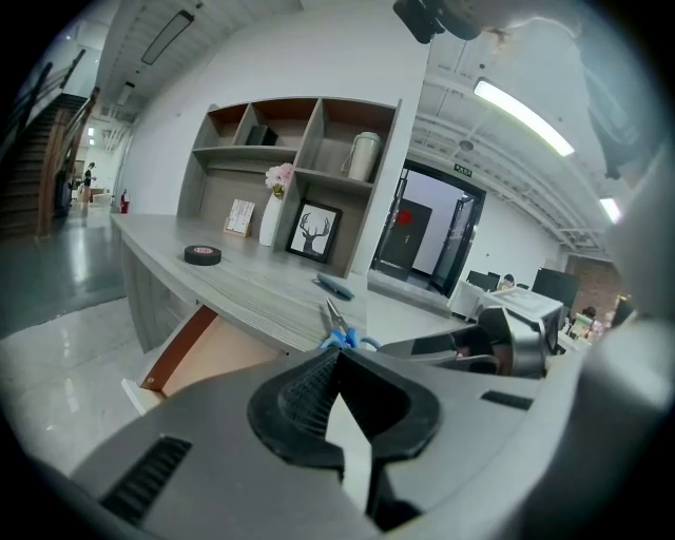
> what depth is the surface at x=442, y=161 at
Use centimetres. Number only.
222.4
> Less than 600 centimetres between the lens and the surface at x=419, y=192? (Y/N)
Y
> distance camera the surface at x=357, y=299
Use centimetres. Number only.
33.8
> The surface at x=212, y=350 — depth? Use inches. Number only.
9.2
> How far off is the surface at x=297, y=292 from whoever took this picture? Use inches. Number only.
11.1
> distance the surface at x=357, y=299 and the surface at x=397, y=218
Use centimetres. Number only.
383.5
